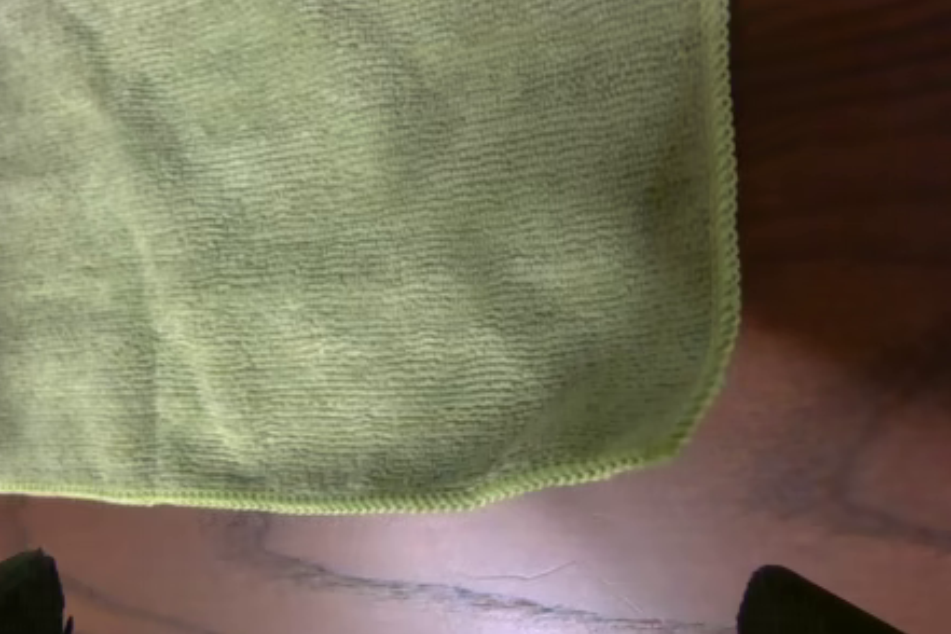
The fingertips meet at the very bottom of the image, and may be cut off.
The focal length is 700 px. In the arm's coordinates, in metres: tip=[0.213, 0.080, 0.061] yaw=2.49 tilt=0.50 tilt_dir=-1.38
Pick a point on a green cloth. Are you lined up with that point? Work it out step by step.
Green cloth: at (270, 233)
Spot straight below the gripper: (496, 503)
Gap right in the image ≈ -0.064 m
Gap up in the image ≈ 0.057 m
Image right, in the arm's axes = (cos(yaw), sin(yaw)) = (cos(2.49), sin(2.49)) = (-0.795, 0.606)
Image up, in the arm's axes = (-sin(yaw), cos(yaw)) = (-0.606, -0.795)
Move = gap right × image right + gap up × image up = -0.064 × (-0.795, 0.606) + 0.057 × (-0.606, -0.795) = (0.016, -0.084) m
Target = tip + move = (0.213, 0.080) + (0.016, -0.084) = (0.229, -0.004) m
Length of the move = √(0.016² + (-0.084)²) = 0.086 m
Lined up (within 0.02 m)? 0.086 ≥ 0.02, so no
